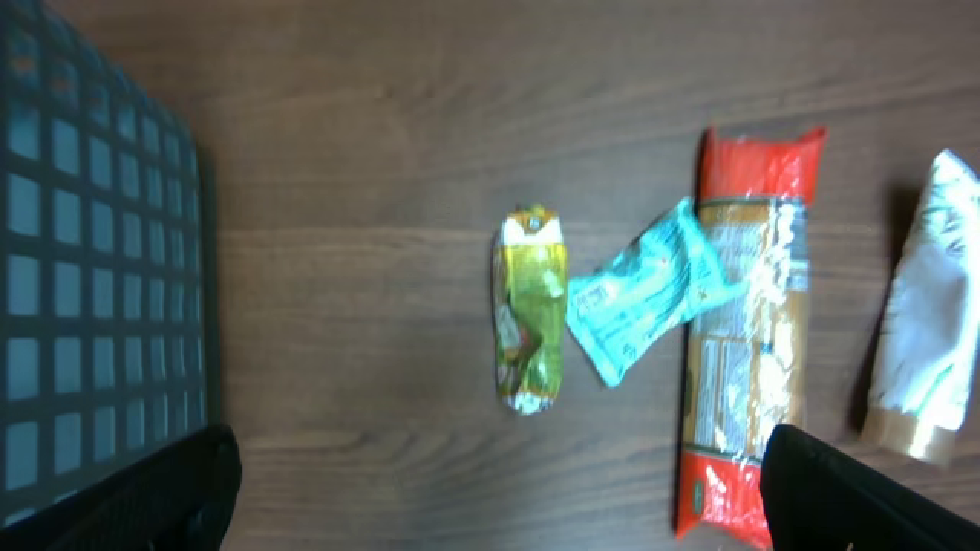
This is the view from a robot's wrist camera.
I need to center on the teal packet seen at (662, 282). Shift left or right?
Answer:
right
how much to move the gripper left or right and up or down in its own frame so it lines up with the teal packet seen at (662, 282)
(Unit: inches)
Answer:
right 4.8 in, down 3.5 in
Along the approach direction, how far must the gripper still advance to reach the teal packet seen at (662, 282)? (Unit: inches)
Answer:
around 9.9 in
